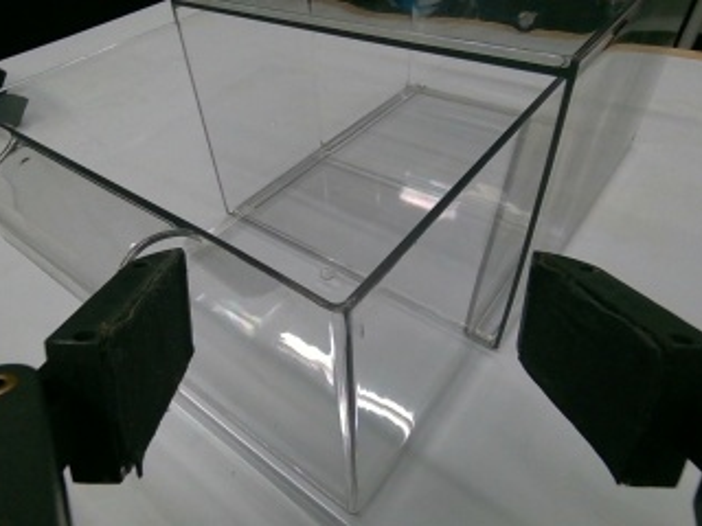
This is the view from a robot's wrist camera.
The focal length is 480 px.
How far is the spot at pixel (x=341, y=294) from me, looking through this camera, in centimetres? 21.6 centimetres
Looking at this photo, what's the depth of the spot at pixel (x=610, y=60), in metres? 0.145 metres
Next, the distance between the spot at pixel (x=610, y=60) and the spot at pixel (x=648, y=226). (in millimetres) 126 millimetres
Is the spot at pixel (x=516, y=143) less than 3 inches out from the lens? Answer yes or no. no
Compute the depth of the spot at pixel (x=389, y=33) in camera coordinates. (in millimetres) 138 millimetres
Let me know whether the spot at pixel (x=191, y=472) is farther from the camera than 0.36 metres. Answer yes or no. no
